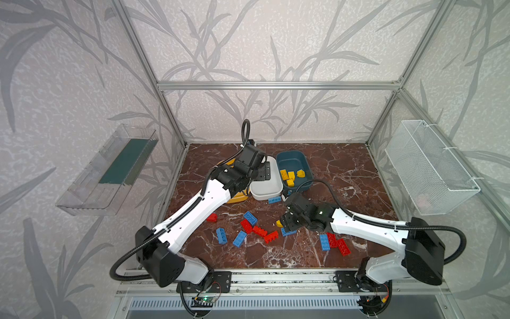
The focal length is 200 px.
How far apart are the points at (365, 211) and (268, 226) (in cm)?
47.5
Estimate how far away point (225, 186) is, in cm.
49.5
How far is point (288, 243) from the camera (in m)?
0.850
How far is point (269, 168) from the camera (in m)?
0.696
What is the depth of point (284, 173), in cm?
105.9
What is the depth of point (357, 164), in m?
1.129
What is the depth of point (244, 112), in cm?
110.9
